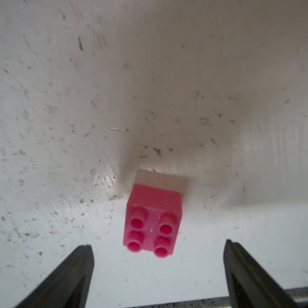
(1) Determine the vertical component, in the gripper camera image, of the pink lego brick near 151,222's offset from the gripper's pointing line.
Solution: 0.3 in up
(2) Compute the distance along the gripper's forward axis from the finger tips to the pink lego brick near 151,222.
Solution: 0.6 in
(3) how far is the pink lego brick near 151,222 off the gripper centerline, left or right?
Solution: 0.1 in to the left
